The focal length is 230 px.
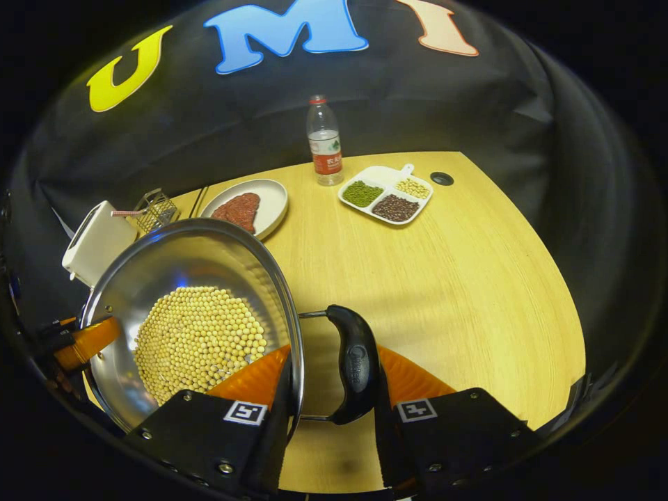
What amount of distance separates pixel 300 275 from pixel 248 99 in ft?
1.544

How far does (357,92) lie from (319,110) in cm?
15.9

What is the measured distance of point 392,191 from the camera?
40.7 cm

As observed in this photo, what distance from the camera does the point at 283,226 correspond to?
0.411m

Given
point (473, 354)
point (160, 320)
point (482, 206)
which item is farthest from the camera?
point (482, 206)

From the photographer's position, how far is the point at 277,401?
70 millimetres

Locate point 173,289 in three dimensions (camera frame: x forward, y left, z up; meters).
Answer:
(0.211, 0.190, -0.052)

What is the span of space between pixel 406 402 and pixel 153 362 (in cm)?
25.5

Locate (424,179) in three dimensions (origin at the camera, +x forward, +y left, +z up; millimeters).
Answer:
(445, -203, 179)

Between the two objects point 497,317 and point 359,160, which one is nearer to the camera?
point 497,317

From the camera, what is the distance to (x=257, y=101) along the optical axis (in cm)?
38.6

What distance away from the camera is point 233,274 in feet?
0.643

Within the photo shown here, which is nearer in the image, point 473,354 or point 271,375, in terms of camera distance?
point 271,375

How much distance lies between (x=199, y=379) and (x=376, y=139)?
632 millimetres

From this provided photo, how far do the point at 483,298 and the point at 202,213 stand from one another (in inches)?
22.00

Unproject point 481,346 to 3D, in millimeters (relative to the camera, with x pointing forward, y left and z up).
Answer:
(217, -194, -140)

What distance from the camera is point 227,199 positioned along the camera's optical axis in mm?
465

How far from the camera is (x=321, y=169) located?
436 millimetres

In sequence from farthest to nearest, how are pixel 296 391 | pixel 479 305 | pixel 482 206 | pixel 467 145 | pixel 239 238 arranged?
pixel 467 145 > pixel 482 206 > pixel 479 305 > pixel 239 238 > pixel 296 391

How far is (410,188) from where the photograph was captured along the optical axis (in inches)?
16.24

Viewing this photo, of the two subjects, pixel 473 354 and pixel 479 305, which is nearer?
pixel 473 354

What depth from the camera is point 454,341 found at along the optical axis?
23.2 centimetres

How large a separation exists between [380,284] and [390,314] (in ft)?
0.166
